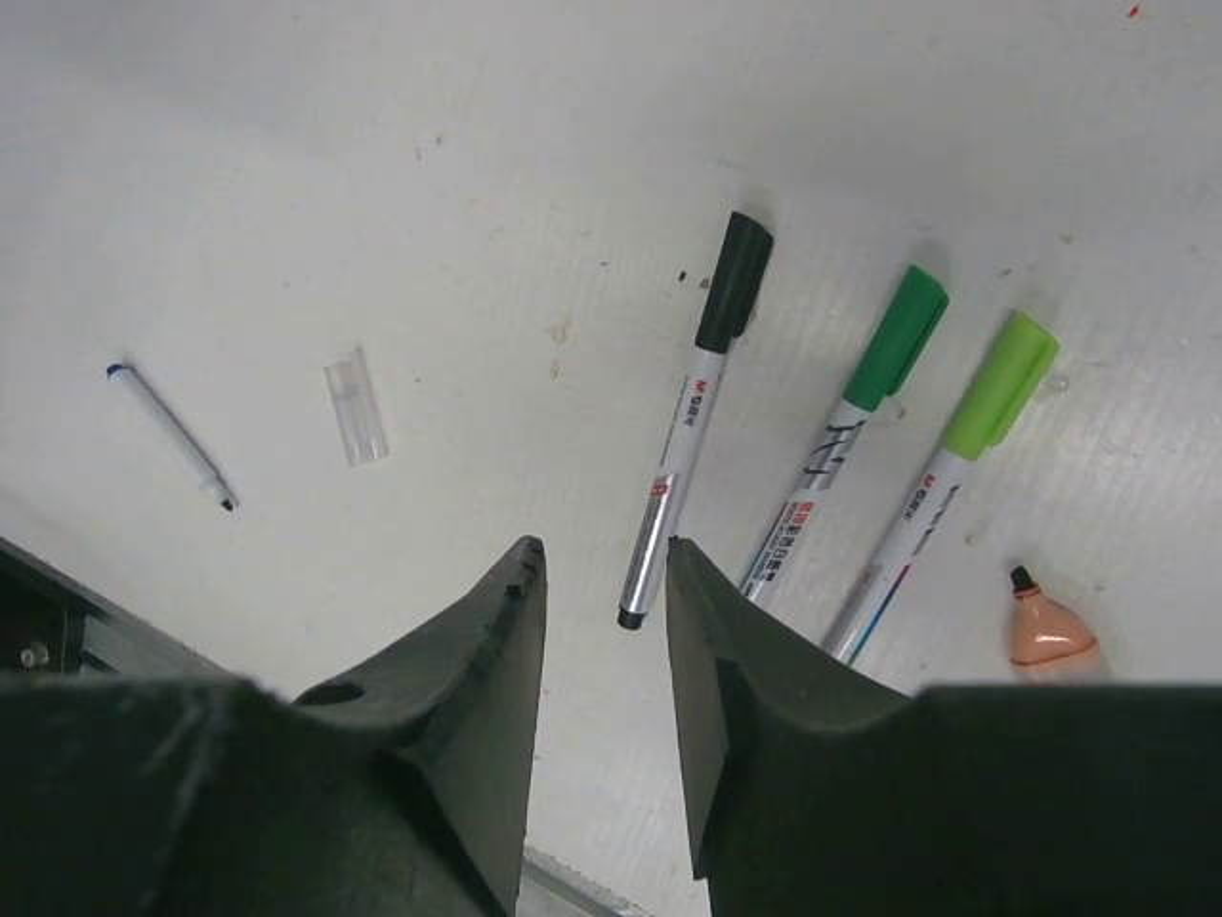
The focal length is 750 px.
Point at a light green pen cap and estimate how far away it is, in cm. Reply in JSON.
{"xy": [1024, 348], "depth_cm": 19.9}
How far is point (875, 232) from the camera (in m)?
0.217
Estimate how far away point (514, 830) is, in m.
0.099
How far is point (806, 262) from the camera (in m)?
0.225
